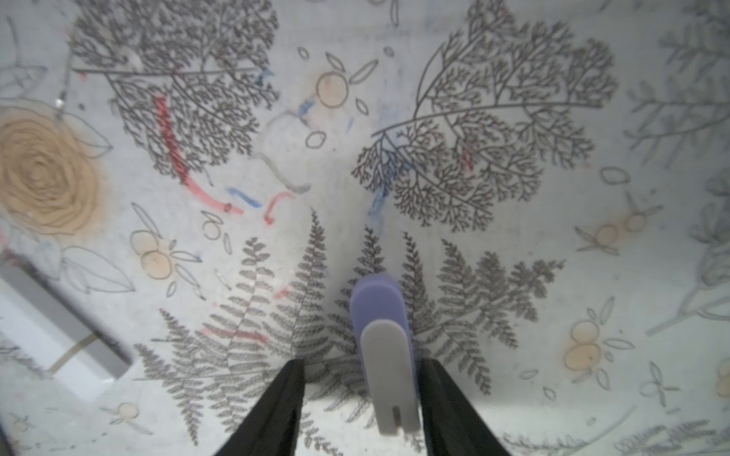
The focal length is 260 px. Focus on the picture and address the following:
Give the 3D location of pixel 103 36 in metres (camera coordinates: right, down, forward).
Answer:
(-0.073, -0.051, 0.072)

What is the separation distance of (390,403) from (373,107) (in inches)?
3.58

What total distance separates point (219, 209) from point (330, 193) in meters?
0.04

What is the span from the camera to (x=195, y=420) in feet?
0.35

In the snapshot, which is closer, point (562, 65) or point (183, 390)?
point (562, 65)

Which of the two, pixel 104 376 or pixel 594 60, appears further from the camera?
pixel 104 376

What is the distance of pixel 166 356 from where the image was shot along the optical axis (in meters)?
0.10

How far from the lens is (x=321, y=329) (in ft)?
0.31

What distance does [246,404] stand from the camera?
0.10 m

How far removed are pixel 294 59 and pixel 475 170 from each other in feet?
0.20

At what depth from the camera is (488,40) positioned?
7.0 cm

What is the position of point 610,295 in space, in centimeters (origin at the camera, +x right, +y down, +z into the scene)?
(8.5, 2.2, 8.7)

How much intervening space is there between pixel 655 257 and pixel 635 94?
4.9 cm

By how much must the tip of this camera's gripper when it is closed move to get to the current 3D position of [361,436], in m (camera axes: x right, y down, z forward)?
(-0.001, 0.030, 0.011)

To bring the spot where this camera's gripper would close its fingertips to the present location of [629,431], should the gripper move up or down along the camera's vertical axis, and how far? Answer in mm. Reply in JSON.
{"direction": "down", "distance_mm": 25}

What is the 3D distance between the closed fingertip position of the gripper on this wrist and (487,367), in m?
0.05

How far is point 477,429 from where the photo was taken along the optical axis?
6.3 cm

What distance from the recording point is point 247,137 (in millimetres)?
78

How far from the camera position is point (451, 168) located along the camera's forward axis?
0.258ft

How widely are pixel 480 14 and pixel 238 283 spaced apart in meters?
0.11

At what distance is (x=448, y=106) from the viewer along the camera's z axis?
7.4 centimetres

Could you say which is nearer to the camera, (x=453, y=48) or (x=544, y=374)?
(x=453, y=48)

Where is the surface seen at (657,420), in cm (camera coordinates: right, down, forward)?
(11.6, 7.0, 9.9)

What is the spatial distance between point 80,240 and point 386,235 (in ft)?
0.35

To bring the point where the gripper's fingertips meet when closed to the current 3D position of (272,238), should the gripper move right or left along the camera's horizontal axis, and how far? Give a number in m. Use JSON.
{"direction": "left", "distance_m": 0.030}
